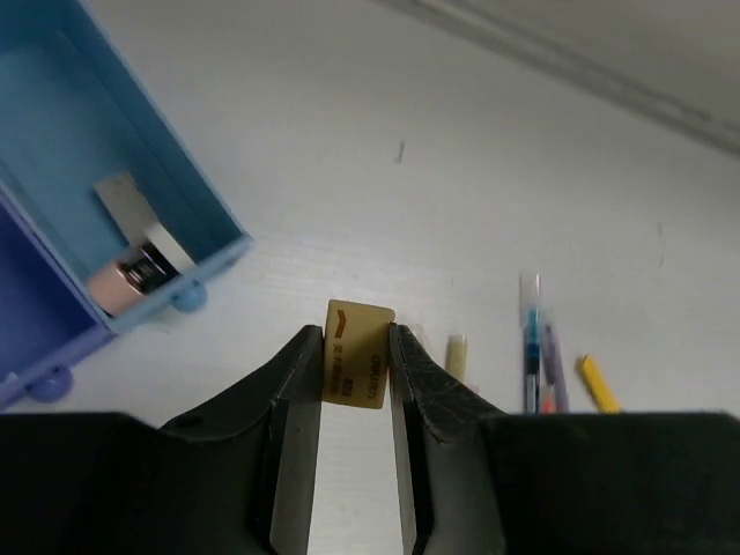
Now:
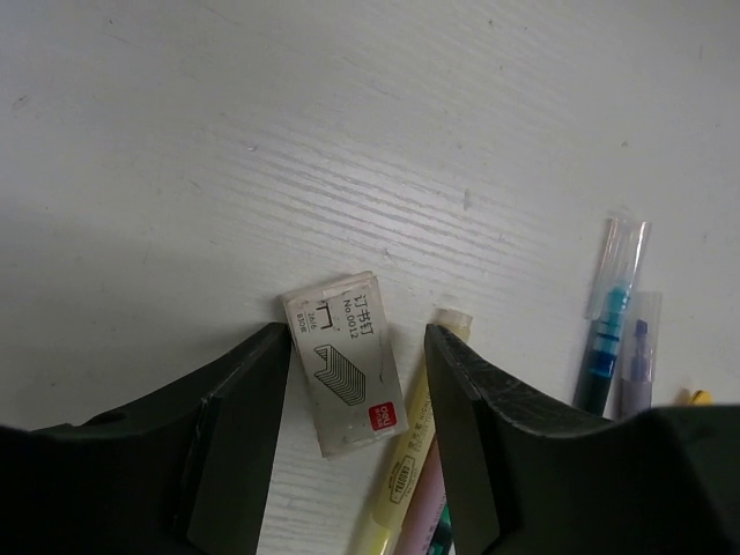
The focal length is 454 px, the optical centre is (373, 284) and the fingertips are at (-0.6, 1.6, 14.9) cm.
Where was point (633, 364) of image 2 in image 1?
[548, 348]
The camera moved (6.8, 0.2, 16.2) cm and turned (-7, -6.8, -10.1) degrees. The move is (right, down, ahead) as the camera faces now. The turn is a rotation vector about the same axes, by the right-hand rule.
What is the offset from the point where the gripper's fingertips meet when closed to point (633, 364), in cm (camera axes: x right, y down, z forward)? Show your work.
Same point in image 1: (548, 348)
Lens distortion: small
Without the rotation = (548, 348) rotated by (7, 6.8, 10.1) degrees = (600, 330)
Shift in y = 330 - 364 = -34 px
Pixels from centre = 330 - 284 = 46 px
Depth = (focal length * move down - pixels from centre * move ahead) / shift = (454 * 0.2 - 46 * 16.2) / (-34) = (90.8 - 745.2) / (-34) = -654.4 / (-34) = 19.2 cm
Right of the camera ~ 11.1 cm
Down from the camera ~ 3.5 cm
Offset = (right, down, depth) - fingertips = (11.1, 3.5, 19.2) - (-0.6, 1.6, 14.9) = (11.7, 1.9, 4.3) cm
If I closed now, would that point be between the fingertips? no
